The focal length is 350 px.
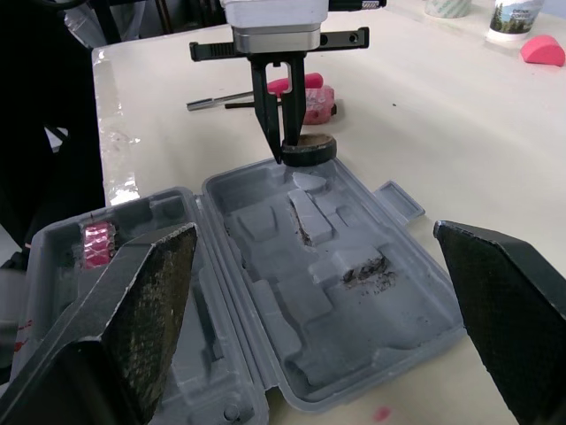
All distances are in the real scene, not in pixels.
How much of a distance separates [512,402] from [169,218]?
0.838 ft

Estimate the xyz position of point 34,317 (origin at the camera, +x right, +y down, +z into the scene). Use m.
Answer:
(-0.153, 0.060, 0.211)

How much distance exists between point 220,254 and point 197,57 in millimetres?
141

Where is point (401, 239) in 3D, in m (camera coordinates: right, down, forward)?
(0.080, 0.015, 0.238)

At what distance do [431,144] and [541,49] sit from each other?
0.25 metres

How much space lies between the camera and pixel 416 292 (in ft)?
0.70

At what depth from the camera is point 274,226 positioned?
0.864 ft

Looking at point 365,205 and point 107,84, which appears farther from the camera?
point 107,84

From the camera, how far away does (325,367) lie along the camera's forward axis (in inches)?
7.28

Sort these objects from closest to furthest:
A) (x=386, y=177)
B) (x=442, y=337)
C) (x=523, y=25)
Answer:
(x=442, y=337)
(x=386, y=177)
(x=523, y=25)

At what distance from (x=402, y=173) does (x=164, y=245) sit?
0.901 ft

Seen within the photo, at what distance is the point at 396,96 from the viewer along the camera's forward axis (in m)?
0.42

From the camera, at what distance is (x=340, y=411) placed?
0.574 ft

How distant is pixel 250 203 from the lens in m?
0.28

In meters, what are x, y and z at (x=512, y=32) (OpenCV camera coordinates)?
(0.326, -0.266, 0.493)

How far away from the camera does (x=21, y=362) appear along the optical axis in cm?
18.7

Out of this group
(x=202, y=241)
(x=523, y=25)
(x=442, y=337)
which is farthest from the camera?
(x=523, y=25)

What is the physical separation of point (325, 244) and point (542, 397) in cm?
18.4

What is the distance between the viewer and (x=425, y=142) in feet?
1.14

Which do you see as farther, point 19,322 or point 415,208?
point 415,208

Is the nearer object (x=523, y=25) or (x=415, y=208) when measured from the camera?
(x=415, y=208)

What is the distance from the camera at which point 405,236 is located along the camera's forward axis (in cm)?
23.6

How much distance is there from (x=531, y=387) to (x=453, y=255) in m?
0.04
